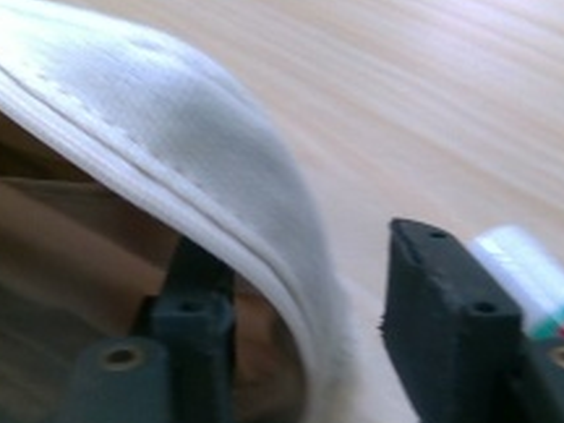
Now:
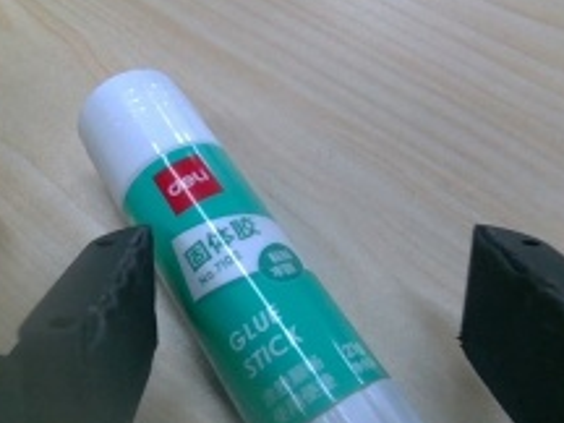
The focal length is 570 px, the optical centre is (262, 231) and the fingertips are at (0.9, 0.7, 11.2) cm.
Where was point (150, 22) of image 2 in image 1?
[446, 161]
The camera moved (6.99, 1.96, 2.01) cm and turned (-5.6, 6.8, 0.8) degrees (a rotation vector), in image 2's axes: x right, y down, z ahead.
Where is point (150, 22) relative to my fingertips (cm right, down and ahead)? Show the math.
In image 1: (446, 161)
Lens distortion: small
With the camera's turn undone = (446, 161) rotated by (5.6, -6.8, -0.8) degrees = (375, 104)
Shift in x = 375 - 150 = 225 px
Pixels from centre = 375 - 262 = 113 px
Depth = (focal length * move right - pixels from centre * move ahead) / shift = (570 * 6.99 - 113 * 2.01) / 225 = (3984.3 - 227.13) / 225 = 3757.17 / 225 = 16.7 cm
Right of the camera = (x - centre x) * depth / focal length = (150 - 262) * 16.7 / 570 = -3.3 cm
Down from the camera = (y - centre y) * depth / focal length = (22 - 231) * 16.7 / 570 = -6.1 cm
From the fingertips = (right, down, depth) - fingertips = (-3.3, -6.1, 16.7) - (0.9, 0.7, 11.2) = (-4.2, -6.8, 5.5) cm
Is that point where the fingertips would close? no
